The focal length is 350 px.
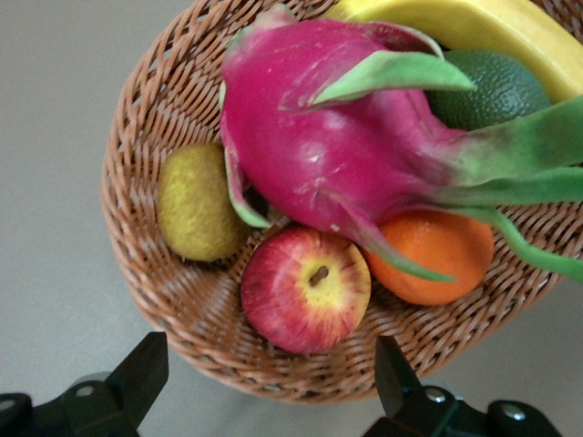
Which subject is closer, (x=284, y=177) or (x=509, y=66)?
(x=284, y=177)

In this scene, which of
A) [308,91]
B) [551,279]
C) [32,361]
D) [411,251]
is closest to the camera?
[308,91]

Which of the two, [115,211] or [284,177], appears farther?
[115,211]

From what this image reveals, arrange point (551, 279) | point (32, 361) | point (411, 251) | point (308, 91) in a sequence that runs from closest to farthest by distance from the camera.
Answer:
point (308, 91)
point (411, 251)
point (551, 279)
point (32, 361)

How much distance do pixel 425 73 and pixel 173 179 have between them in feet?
0.434

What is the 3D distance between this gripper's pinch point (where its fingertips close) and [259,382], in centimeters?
4.0

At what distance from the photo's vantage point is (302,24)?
0.542 ft

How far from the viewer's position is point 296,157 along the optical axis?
15.0 cm

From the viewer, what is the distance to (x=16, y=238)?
0.250 m

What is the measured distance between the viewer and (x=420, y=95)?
15.7cm

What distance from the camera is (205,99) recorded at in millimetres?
218

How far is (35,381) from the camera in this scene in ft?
0.827

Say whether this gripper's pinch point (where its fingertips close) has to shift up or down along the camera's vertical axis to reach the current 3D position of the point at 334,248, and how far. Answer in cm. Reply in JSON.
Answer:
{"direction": "up", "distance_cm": 4.8}

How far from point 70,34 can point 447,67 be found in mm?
263

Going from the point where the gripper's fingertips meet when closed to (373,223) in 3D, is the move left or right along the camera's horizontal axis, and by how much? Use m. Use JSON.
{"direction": "right", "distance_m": 0.044}

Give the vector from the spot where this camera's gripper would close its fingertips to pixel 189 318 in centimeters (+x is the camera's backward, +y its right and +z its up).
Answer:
(-3.3, -4.8, 0.9)

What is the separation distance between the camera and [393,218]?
0.184 m

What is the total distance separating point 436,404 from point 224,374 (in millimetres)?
125

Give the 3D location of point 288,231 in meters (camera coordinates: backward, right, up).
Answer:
(-0.190, -0.003, -0.005)

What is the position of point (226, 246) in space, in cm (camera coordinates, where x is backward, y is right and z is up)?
(-19.7, -3.8, -1.3)

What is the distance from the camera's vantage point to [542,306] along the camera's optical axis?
0.860ft

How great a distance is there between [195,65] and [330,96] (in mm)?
105

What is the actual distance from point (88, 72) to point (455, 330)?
0.297 metres

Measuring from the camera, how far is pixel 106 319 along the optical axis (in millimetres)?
253

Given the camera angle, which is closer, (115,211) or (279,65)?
(279,65)

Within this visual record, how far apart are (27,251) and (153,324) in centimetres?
13.5

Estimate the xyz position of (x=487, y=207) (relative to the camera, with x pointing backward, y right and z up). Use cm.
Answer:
(-15.6, 8.6, 0.7)
